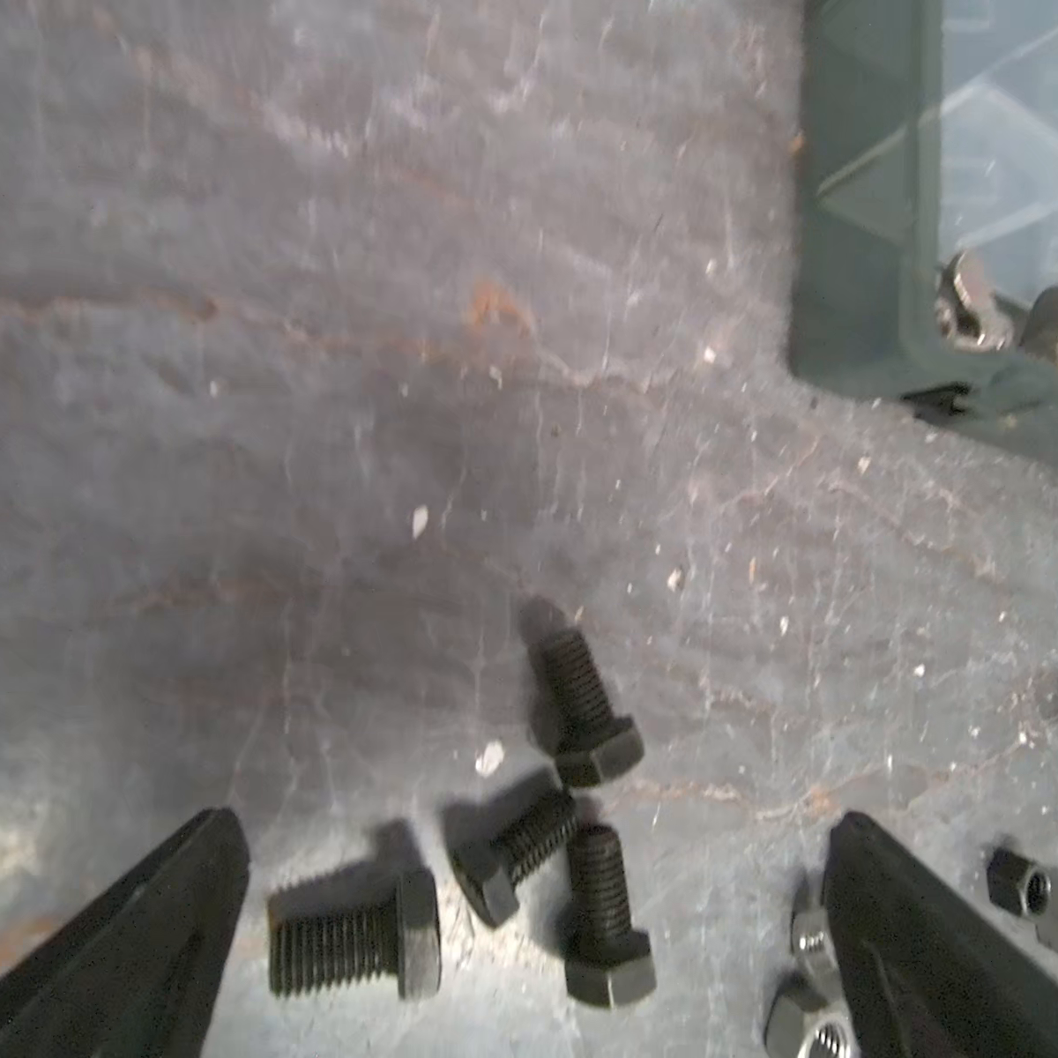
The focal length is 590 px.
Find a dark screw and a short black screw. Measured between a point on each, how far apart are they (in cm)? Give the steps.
Dark screw: at (384, 938), depth: about 12.6 cm
Short black screw: at (601, 751), depth: about 14.1 cm
Difference across the image: about 5.8 cm
Depth difference = 14.1 - 12.6 = 1.5 cm
Distance = sqrt(difference across the image^2 + depth difference^2) = sqrt(5.8^2 + 1.5^2) = 6.0 cm
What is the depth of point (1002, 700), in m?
0.242
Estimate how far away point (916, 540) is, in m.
0.227
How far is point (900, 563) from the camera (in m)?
0.223
